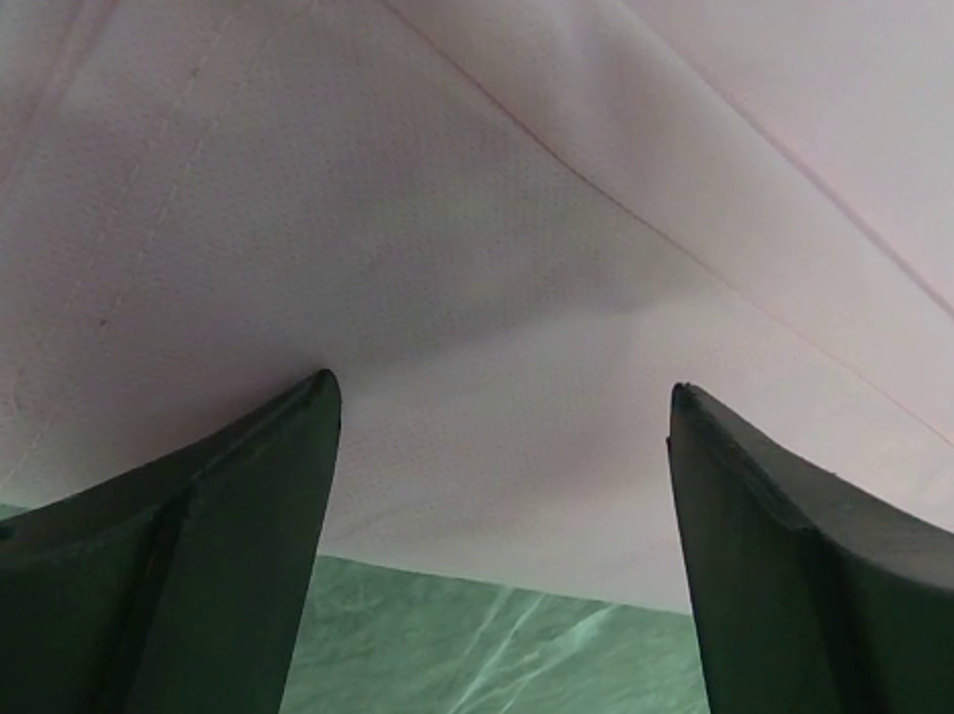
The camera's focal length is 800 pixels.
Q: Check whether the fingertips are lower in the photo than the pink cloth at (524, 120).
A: Yes.
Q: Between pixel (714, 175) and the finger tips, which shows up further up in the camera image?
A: Pixel (714, 175).
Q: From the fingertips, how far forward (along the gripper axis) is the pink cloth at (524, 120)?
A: 0.032 m.
